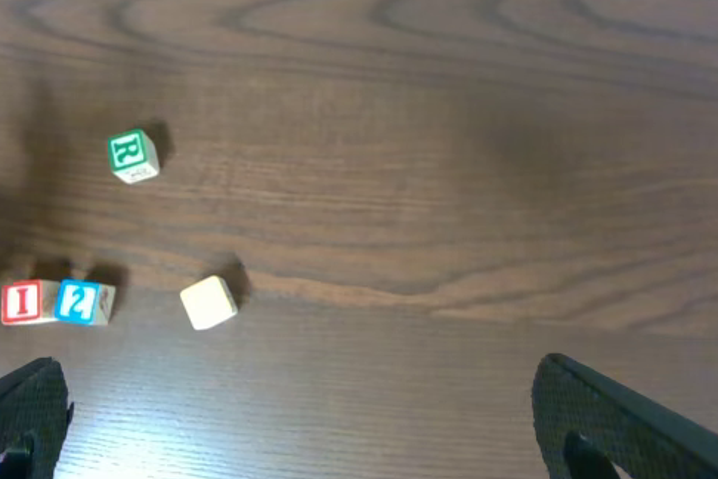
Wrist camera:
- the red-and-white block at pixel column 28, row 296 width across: 3.8 cm
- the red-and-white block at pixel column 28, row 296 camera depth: 35.3 cm
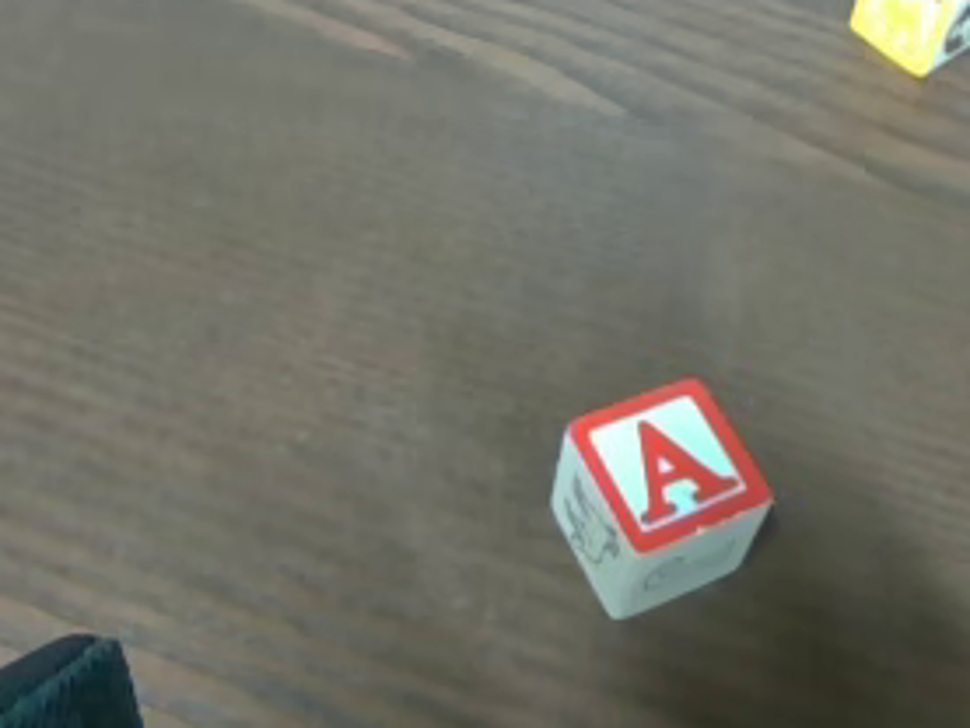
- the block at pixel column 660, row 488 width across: 3.9 cm
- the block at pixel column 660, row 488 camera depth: 20.7 cm
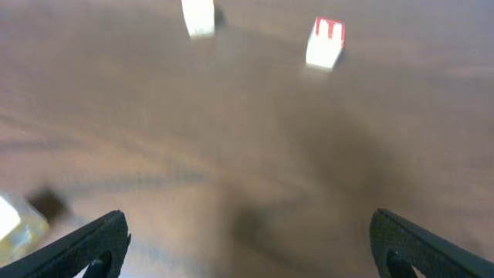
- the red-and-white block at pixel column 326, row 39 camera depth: 24.3 cm
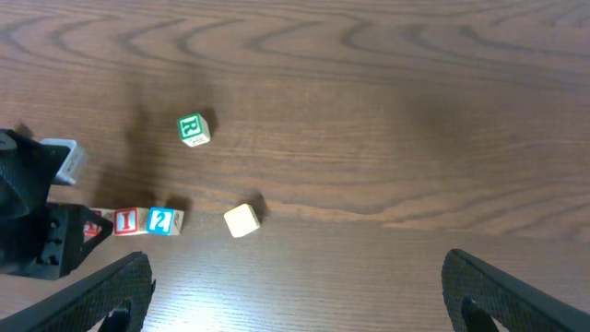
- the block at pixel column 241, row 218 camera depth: 34.8 cm
